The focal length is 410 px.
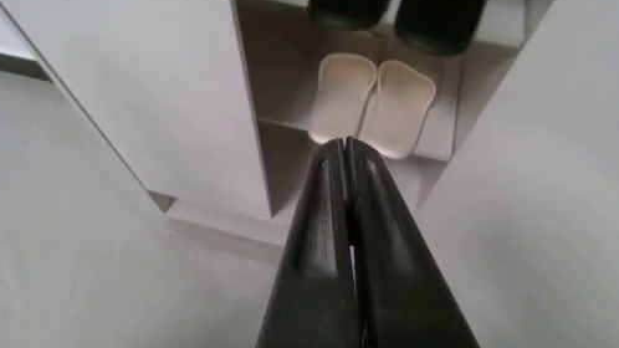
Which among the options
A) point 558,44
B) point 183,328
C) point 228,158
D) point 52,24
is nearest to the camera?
point 558,44

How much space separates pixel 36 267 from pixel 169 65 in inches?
29.43

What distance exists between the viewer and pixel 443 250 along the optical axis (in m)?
0.65

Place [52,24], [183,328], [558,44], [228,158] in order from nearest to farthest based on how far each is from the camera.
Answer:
[558,44] < [52,24] < [228,158] < [183,328]

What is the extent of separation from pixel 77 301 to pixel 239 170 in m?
0.56

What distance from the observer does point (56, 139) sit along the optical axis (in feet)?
3.53

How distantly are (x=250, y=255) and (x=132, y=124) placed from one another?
0.44 metres

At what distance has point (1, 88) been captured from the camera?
3.729 ft

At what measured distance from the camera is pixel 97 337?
895 mm

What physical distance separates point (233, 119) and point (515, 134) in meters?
0.35

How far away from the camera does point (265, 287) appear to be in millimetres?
931

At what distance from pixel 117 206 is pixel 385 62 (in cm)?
73.2

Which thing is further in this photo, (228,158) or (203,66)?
(228,158)

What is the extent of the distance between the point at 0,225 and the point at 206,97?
807mm

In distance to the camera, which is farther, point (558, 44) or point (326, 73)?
point (326, 73)

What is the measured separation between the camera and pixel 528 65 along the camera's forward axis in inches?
14.25

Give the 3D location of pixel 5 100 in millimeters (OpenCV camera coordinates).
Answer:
(-832, -203, 1124)

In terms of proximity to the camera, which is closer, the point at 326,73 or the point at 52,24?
the point at 52,24

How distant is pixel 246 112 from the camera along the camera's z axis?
534 millimetres

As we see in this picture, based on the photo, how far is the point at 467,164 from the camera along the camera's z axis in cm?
50.2

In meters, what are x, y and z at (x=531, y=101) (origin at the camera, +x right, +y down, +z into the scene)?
(0.207, -0.068, 0.376)

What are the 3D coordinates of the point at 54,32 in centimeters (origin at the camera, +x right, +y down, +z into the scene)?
(-29.9, -16.6, 48.0)

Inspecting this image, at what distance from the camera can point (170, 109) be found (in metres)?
0.57
